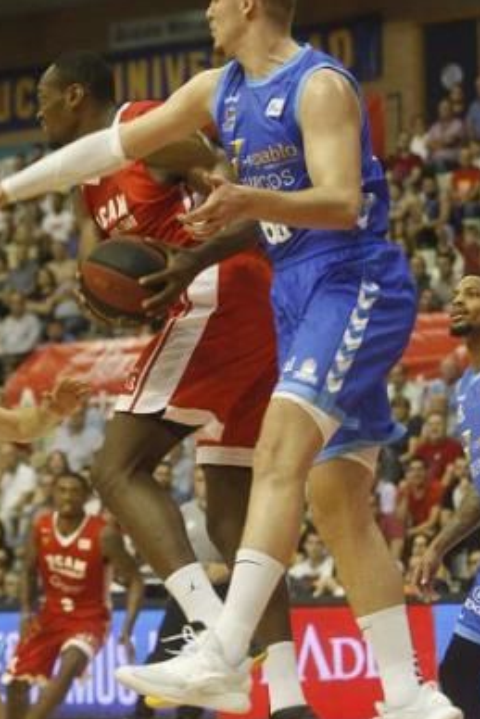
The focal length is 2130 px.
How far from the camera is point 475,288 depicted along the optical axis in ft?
27.1

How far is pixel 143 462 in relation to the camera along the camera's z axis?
7.06 meters

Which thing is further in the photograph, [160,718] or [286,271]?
[160,718]

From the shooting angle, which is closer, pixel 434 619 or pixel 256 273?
pixel 256 273

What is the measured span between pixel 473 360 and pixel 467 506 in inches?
24.7

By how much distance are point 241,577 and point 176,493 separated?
12.1 meters

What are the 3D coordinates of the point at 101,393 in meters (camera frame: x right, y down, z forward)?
(-1.29, 0.32, 19.76)

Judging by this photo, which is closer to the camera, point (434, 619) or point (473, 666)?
point (473, 666)

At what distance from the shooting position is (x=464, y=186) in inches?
816

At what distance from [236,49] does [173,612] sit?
27.3ft

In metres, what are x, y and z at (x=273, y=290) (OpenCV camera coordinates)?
(0.10, -0.21, 6.30)

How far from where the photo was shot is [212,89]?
6282 mm

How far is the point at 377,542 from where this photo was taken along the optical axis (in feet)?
21.1

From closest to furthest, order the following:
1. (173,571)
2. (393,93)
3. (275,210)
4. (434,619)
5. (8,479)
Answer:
(275,210) < (173,571) < (434,619) < (8,479) < (393,93)

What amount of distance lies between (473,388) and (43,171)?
277cm

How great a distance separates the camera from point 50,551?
14.7m

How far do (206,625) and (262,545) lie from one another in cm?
78

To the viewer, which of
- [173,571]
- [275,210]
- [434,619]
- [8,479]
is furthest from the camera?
[8,479]

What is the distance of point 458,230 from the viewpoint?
2015 cm

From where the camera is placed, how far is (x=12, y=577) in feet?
58.5

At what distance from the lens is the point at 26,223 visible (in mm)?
24306

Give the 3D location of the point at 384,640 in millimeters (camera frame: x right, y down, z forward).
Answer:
(436, 847, 6451)

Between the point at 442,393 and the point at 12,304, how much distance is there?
670 cm
